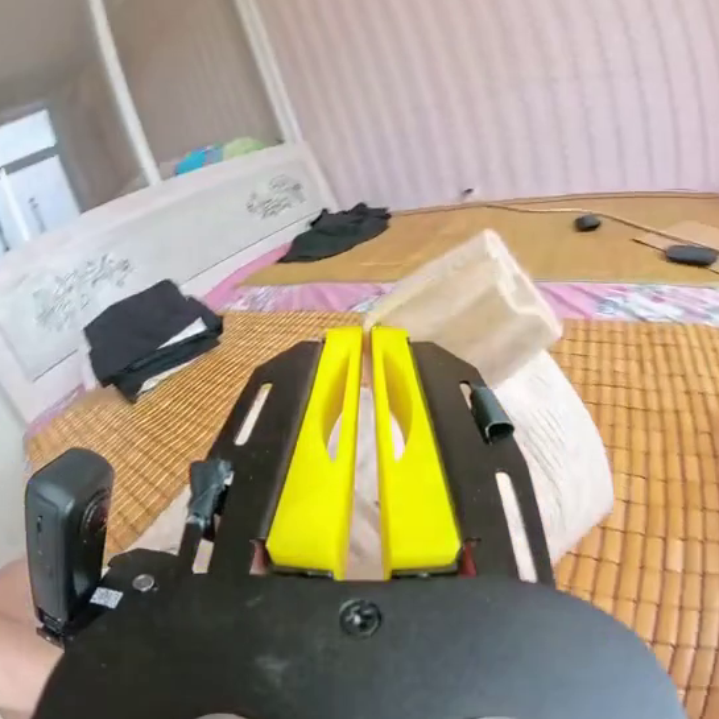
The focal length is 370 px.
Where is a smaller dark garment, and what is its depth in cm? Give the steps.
Location: (331, 234)
Edges: (291, 243), (389, 218)
Size in pixels = sqrt((389 - 291)^2 + (243 - 218)^2) = 101 px
Actual size: about 45.5 cm
Distance from the camera = focal length * actual size / size in pixels = 370 * 45.5 / 101 = 166.7 cm
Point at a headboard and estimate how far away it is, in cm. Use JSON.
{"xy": [28, 313], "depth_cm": 92.3}
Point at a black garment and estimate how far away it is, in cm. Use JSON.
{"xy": [129, 339], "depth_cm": 79.6}
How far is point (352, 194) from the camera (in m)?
1.951
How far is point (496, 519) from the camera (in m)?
0.062
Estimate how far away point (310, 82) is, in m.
1.689
